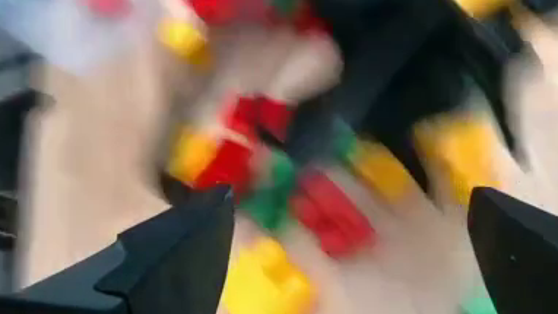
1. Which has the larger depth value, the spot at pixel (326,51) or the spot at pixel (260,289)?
spot at pixel (326,51)
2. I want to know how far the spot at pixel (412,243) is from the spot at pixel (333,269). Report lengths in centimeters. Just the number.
6
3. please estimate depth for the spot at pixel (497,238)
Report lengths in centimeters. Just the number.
9
